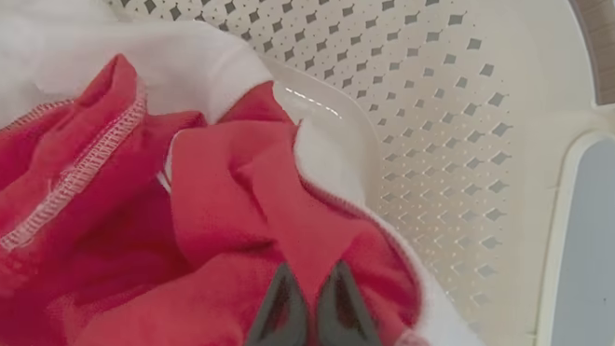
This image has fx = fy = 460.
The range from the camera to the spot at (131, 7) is 214mm.
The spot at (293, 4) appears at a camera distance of 203mm.
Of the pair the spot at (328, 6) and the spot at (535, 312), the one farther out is the spot at (328, 6).
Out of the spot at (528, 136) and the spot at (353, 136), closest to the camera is the spot at (528, 136).
